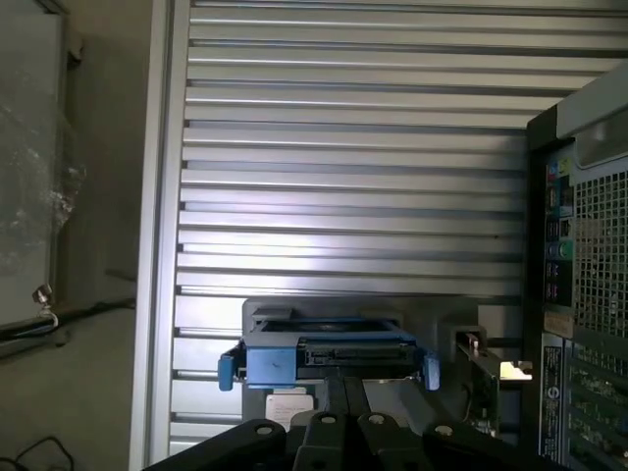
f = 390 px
[request] How far off is the disk at pixel (324, 352) from whoever took this picture? A rough figure will do.
[reply] 0.21 meters or so.
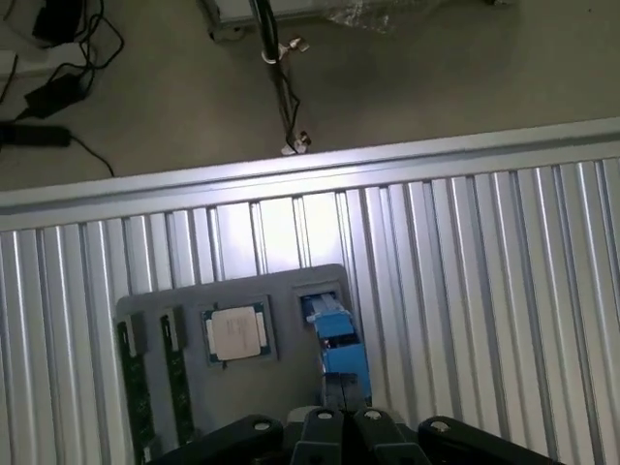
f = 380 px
[request] How far off is the surface at (411, 146) from whoever took this picture? A rough figure will do.
[reply] 0.35 meters or so.
